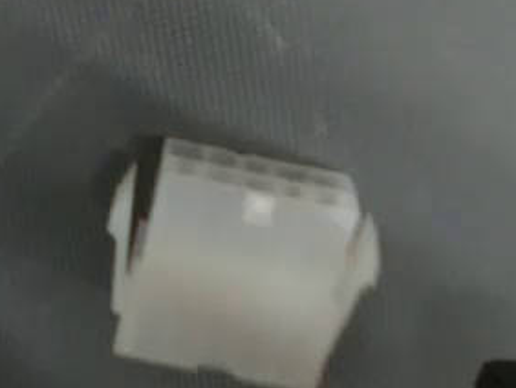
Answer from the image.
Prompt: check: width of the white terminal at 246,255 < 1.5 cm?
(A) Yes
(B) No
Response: (B)

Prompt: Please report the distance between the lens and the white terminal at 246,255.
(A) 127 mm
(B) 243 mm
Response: (A)

